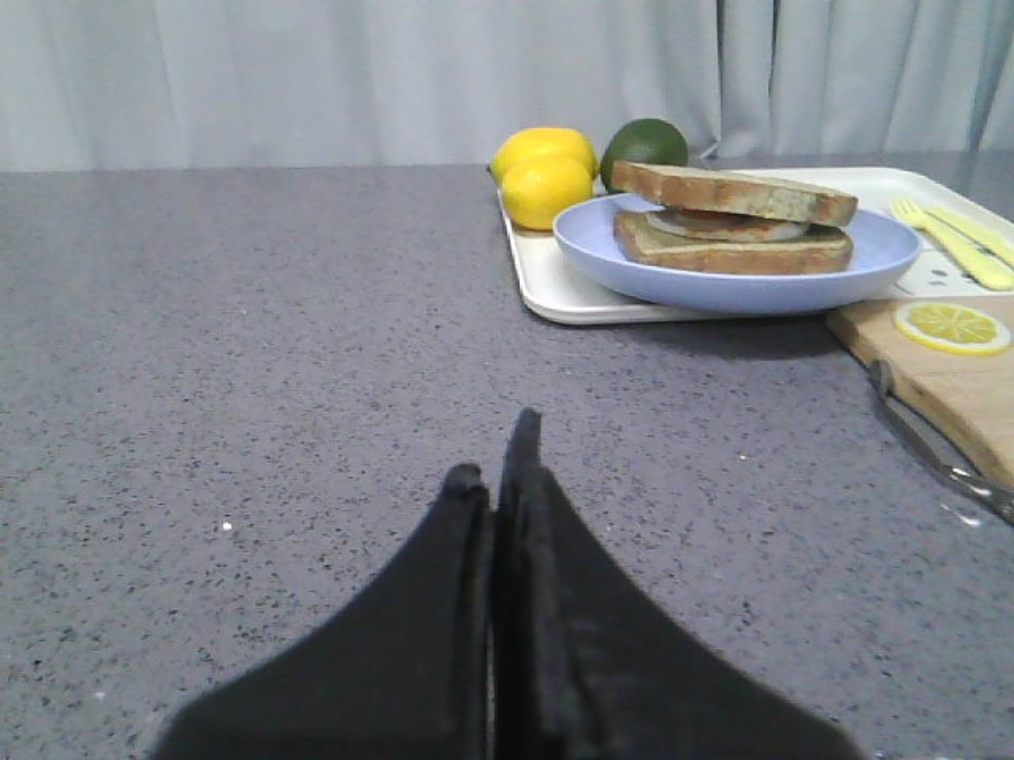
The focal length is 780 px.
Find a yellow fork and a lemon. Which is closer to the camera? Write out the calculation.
Yellow fork: pixel (991, 273), depth ≈ 51.5 cm
Lemon: pixel (541, 186), depth ≈ 57.3 cm
Depths: 51.5 < 57.3
Closer to the camera: yellow fork
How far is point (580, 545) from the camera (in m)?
0.094
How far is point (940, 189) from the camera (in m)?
0.660
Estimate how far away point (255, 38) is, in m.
0.693
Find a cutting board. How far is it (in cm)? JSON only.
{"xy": [962, 395], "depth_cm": 37.1}
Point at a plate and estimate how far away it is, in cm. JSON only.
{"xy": [899, 244], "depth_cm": 48.0}
